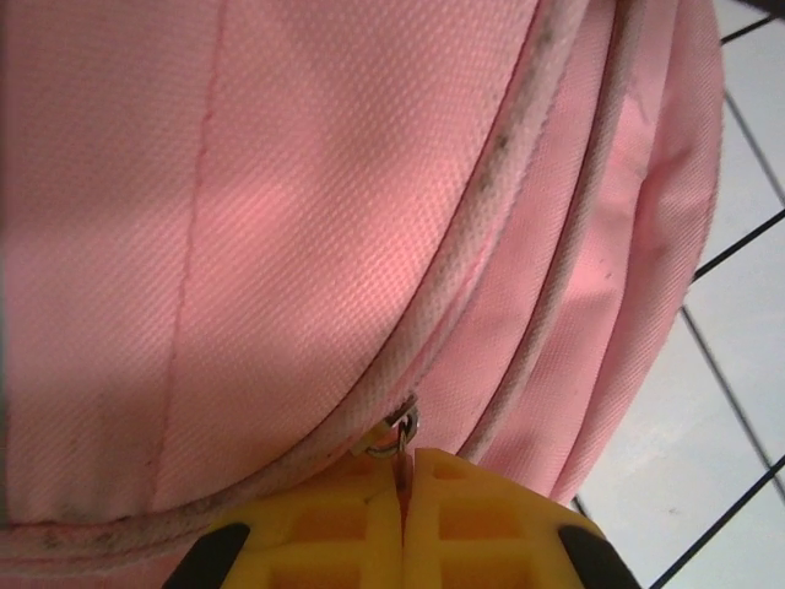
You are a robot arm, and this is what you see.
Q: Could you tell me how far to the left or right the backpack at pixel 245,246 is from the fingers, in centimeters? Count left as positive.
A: +2.0
